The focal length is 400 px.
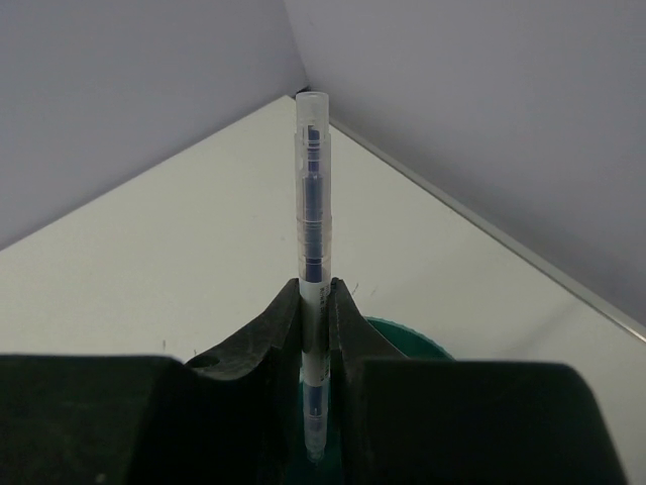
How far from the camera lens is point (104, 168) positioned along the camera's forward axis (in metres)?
0.533

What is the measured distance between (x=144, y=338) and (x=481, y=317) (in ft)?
0.964

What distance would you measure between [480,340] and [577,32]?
0.206 metres

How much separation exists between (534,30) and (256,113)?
16.60 inches

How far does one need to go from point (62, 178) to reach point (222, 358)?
557 mm

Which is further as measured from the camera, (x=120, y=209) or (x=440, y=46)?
(x=120, y=209)

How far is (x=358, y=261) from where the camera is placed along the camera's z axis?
0.362 m

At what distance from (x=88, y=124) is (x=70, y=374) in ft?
1.846

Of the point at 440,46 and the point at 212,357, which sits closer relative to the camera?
the point at 212,357

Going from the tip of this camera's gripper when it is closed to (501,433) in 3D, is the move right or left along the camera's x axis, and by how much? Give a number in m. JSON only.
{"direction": "right", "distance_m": 0.019}

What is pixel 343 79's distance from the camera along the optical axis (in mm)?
508

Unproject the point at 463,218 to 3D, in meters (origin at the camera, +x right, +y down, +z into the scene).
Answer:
(0.122, -0.019, 0.366)

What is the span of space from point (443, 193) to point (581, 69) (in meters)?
0.186

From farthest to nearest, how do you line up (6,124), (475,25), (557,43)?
(6,124), (475,25), (557,43)

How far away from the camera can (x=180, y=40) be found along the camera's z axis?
49.5 cm

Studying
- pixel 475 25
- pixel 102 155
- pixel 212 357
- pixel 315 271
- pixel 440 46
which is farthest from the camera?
pixel 102 155

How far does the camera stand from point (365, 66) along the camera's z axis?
1.462 feet

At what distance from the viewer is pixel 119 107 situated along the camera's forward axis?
0.501m

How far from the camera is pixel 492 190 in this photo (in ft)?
1.227

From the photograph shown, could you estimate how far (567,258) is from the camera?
336 millimetres

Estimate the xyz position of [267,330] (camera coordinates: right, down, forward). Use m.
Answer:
(-0.015, 0.022, 0.094)

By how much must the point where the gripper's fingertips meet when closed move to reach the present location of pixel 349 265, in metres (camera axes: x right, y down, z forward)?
(0.022, 0.004, 0.212)

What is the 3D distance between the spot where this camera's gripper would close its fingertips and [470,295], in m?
0.202

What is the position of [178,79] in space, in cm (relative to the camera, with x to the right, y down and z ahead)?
(-20.3, -21.1, 51.9)

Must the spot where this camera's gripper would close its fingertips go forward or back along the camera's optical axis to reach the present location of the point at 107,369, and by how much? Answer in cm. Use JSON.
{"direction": "back", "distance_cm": 11.6}

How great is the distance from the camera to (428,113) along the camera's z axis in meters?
0.396

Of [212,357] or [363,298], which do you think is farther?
[363,298]
